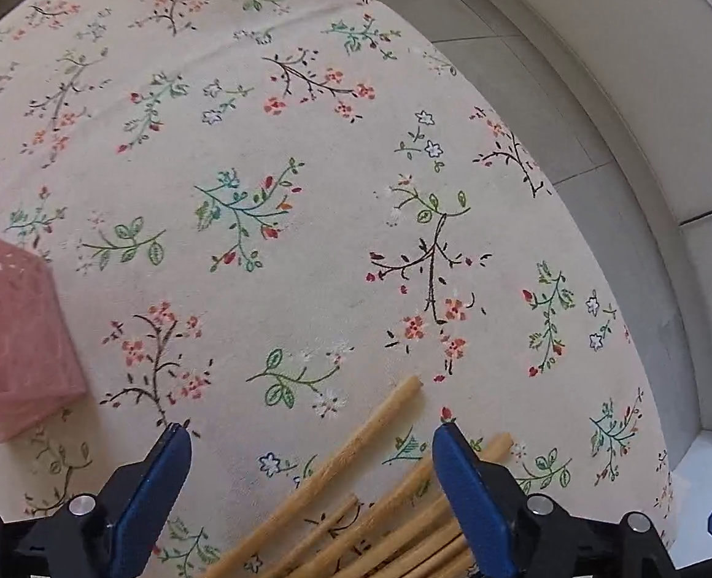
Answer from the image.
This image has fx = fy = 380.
If I'm looking through this camera, how far away is point (x=282, y=511)? Use cm. 12.8cm
Depth estimate for the flowered tablecloth at pixel (x=253, y=177), please. Use cm. 15.4cm
Tell me the distance between the camera and point (x=520, y=54). Use cm. 56.4cm
